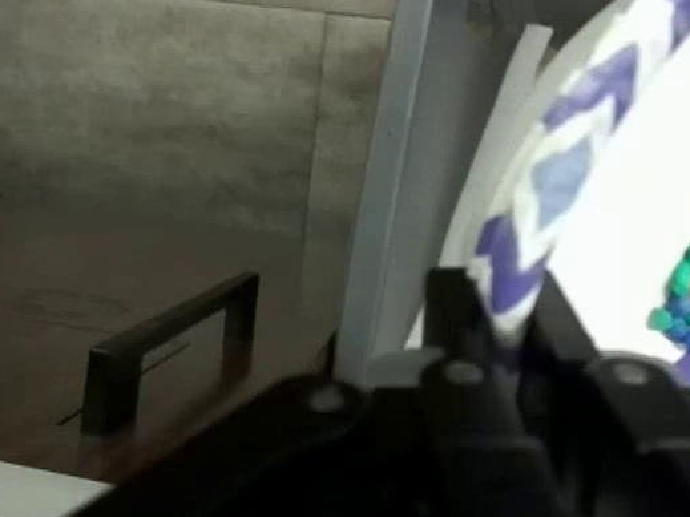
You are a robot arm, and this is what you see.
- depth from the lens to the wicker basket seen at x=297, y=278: Not in frame.
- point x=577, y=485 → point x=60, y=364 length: 0.369 metres.
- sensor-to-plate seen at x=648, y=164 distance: 0.200 metres.
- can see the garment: No.
